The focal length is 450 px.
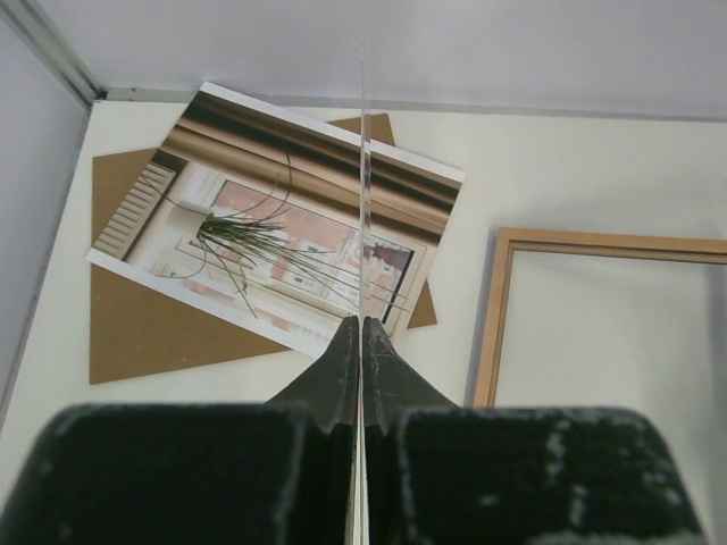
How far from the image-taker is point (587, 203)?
59.1cm

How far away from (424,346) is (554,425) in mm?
504

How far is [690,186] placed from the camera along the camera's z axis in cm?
60.1

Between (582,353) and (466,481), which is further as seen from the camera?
(582,353)

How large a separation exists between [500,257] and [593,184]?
0.585ft

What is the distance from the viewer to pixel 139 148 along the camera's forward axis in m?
0.615

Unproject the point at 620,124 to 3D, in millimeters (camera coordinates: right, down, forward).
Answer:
(365, -219, 634)

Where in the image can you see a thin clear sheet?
(362, 170)

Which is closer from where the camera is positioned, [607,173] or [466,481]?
[466,481]

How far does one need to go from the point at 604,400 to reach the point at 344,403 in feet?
1.710

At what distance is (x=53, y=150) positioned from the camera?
598mm

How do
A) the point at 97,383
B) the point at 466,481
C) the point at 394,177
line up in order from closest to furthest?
the point at 466,481, the point at 97,383, the point at 394,177

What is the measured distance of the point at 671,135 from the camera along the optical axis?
628mm

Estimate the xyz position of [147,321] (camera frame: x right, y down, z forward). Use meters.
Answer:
(-0.268, 0.056, 0.536)

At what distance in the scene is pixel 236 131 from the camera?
62.5cm

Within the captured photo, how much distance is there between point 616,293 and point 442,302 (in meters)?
0.217

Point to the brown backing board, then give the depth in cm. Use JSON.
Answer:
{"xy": [148, 329], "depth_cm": 53.3}

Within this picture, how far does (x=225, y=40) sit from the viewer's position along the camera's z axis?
56.3 centimetres

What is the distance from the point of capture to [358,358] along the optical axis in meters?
0.106
